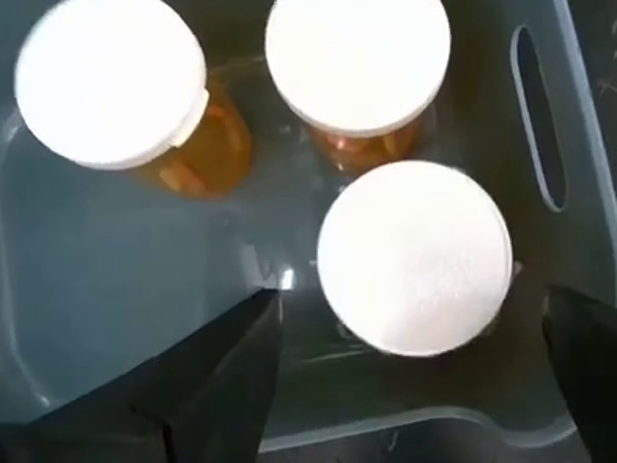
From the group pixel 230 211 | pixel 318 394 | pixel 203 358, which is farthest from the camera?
pixel 230 211

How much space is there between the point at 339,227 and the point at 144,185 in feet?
0.34

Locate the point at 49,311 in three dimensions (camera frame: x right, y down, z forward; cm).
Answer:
(-9.0, 2.8, 19.3)

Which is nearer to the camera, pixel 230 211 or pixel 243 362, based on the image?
pixel 243 362

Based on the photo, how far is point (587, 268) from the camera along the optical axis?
0.331 ft

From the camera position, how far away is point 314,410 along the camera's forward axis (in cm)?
14.4

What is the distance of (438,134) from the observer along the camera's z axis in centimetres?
16.8

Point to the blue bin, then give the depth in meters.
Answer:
[565,134], 0.100 meters

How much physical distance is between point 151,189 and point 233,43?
59mm

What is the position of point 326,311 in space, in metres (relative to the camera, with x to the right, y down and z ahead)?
(0.007, 0.027, 0.177)

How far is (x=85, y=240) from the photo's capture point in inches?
7.61

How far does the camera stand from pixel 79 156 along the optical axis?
0.422 ft

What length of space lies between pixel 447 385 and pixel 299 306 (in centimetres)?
6.2

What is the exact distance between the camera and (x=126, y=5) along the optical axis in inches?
5.00

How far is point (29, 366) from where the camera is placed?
0.19 meters

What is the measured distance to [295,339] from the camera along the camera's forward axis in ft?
0.58

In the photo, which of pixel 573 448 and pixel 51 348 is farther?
pixel 51 348

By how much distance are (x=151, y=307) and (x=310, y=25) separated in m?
0.12
